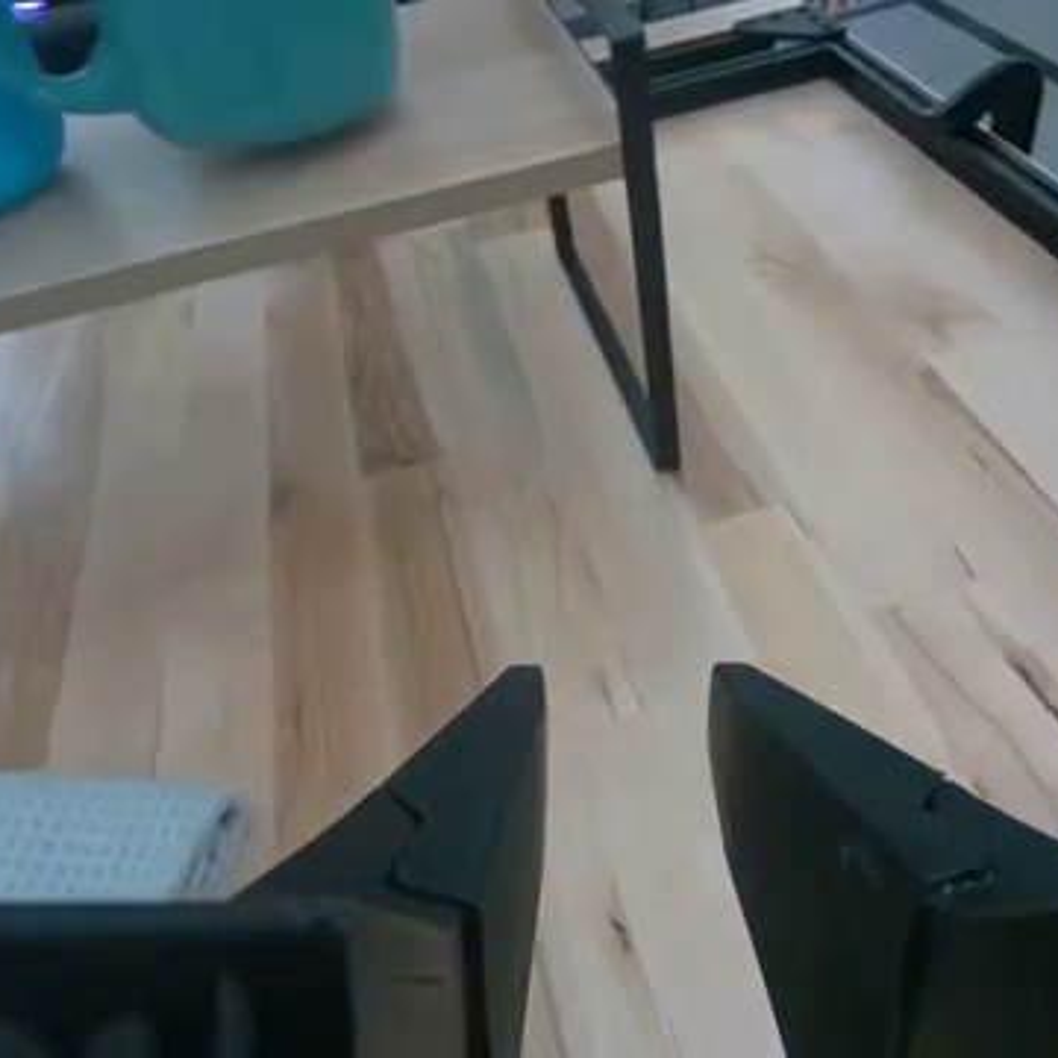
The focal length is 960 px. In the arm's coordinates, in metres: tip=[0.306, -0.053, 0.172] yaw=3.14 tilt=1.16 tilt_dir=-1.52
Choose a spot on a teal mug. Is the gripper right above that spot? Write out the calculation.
Teal mug: pixel (254, 72)
Spot straight below the gripper: below the picture
Offset right in the picture ≈ -0.104 m
Offset up in the picture ≈ 0.257 m
Picture right, in the arm's axes = (cos(yaw), sin(yaw)) = (cos(3.14), sin(3.14)) = (-1.000, 0.002)
Picture up, in the arm's axes = (-sin(yaw), cos(yaw)) = (-0.002, -1.000)
Move = offset right × picture right + offset up × picture up = -0.104 × (-1.000, 0.002) + 0.257 × (-0.002, -1.000) = (0.103, -0.257) m
New position = tip + move = (0.306, -0.053) + (0.103, -0.257) = (0.409, -0.310) m
Distance to move = √(0.103² + (-0.257)²) = 0.277 m
Lined up (within 0.02 m)? 0.277 ≥ 0.02, so no
